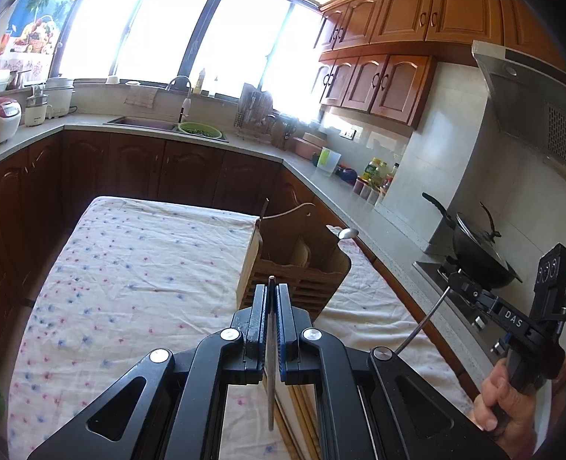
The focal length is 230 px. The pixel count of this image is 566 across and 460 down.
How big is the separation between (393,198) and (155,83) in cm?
189.6

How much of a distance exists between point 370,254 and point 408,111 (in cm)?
73.1

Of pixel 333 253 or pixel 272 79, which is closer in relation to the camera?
pixel 333 253

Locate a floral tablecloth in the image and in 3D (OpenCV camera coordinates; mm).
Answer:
(143, 271), at (-236, 71, 333)

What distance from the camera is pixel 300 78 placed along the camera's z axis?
176.1cm

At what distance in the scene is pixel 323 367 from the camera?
5.8 centimetres

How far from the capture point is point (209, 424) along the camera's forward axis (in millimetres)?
36

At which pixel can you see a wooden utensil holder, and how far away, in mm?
(298, 260), 329 mm

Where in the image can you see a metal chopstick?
(271, 379)

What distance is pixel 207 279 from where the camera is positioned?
0.382 m

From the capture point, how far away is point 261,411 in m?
0.214

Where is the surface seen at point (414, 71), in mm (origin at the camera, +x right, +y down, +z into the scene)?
(672, -788, 799)

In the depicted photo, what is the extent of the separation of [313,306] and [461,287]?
0.237 metres

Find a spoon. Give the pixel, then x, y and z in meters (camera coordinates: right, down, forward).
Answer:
(348, 233), at (0.110, 0.005, 0.372)

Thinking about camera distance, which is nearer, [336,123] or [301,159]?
[301,159]

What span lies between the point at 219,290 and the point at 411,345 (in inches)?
16.58

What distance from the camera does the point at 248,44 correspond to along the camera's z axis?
1.462 metres

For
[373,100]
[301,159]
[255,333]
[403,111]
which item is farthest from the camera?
[301,159]

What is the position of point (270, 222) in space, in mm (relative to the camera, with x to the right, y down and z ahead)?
(-19, -11, 336)

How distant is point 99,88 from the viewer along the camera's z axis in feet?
3.523

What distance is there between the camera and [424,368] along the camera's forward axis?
34.2cm
